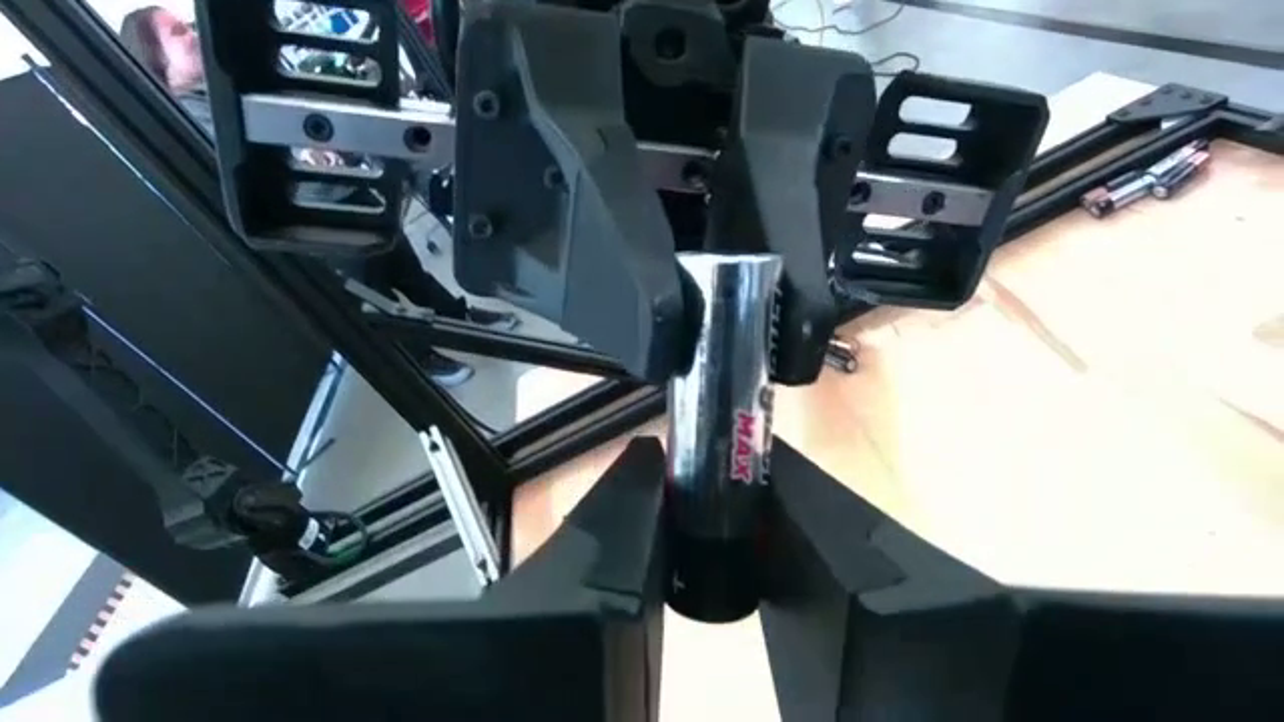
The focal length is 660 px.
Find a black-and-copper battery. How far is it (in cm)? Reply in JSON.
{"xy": [719, 394], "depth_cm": 8.3}
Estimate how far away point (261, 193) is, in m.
0.15
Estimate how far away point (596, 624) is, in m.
0.04
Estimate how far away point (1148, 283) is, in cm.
48.1
